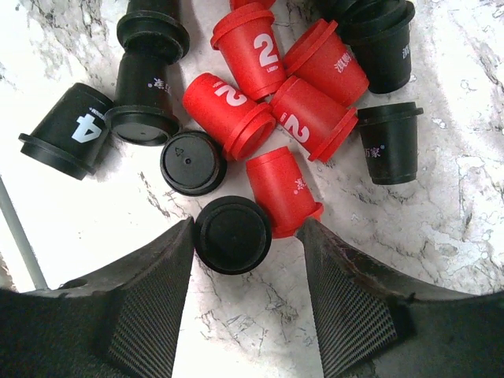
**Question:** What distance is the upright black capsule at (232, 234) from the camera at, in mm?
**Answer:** 138 mm

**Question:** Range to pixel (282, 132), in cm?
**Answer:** 18.5 cm

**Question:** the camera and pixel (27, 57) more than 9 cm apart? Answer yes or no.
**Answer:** yes

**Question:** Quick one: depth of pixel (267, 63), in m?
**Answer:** 0.157 m

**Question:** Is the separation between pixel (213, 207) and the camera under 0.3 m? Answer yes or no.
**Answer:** yes

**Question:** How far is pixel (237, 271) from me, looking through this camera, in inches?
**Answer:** 5.5 in

